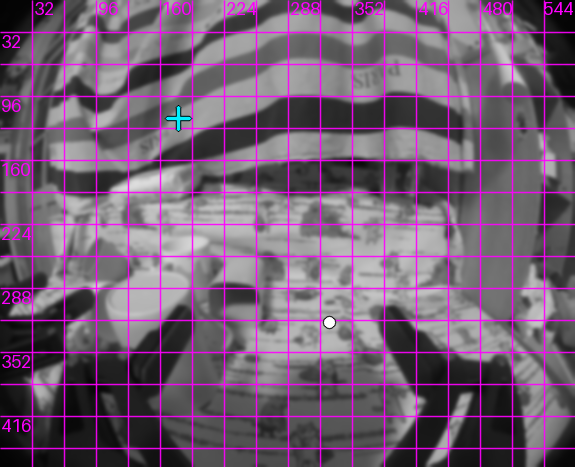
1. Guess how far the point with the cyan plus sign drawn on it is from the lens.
0.39 meters.
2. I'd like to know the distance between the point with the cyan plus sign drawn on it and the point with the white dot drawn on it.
0.50 meters.
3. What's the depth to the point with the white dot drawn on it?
0.29 meters.
